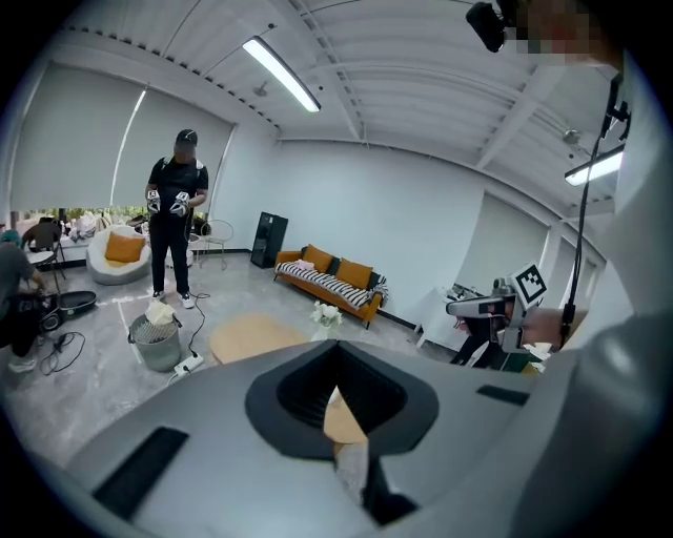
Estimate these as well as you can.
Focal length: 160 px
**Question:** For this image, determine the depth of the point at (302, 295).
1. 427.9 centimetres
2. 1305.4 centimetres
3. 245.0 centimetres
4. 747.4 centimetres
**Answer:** 3. 245.0 centimetres

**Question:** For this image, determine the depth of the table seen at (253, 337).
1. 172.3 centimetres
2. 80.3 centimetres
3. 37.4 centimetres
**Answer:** 2. 80.3 centimetres

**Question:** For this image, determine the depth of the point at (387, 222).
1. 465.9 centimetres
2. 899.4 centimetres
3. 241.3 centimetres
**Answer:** 3. 241.3 centimetres

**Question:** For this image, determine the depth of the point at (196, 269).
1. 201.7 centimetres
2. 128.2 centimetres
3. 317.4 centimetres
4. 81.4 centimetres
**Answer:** 1. 201.7 centimetres

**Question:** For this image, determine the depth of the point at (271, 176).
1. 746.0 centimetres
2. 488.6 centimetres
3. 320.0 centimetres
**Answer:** 3. 320.0 centimetres

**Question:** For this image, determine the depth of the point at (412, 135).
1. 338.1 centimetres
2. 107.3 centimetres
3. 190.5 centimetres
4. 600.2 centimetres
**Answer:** 3. 190.5 centimetres

